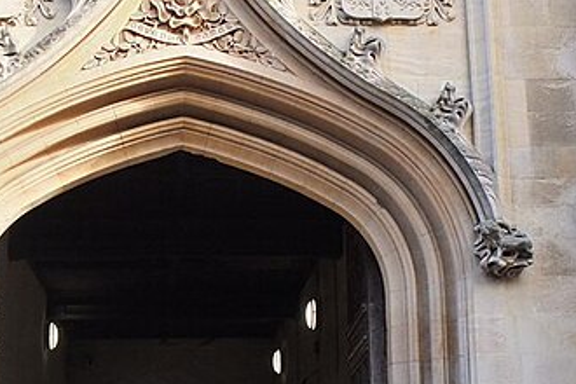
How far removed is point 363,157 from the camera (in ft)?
23.6

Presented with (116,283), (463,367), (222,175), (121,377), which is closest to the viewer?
(463,367)

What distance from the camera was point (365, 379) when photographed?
26.4 feet

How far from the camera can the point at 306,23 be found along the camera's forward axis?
704 centimetres

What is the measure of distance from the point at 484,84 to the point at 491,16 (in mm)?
407

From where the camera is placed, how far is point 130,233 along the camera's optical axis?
1215cm

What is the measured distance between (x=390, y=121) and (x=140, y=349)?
1443 cm

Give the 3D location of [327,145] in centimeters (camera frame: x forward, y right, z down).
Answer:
(719, 22, -26)

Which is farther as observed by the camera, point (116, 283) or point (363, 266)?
point (116, 283)

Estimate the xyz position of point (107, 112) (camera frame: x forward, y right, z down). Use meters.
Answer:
(7.10, -1.05, -0.46)

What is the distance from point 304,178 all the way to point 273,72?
27.2 inches

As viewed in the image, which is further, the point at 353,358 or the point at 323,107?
the point at 353,358

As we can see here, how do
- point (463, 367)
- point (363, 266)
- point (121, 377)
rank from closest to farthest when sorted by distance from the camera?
point (463, 367) < point (363, 266) < point (121, 377)

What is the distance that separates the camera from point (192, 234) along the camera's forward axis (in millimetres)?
12296

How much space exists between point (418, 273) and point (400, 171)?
59 centimetres

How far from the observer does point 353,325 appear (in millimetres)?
8964

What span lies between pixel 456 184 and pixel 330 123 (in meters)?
0.79

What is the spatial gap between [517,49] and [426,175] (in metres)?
0.89

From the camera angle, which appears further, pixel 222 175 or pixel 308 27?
pixel 222 175

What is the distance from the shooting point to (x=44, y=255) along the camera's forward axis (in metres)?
12.5

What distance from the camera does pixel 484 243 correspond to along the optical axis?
22.0 ft

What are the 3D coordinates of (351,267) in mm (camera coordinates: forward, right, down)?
(8982, 462, 557)

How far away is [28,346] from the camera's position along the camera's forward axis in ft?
45.2
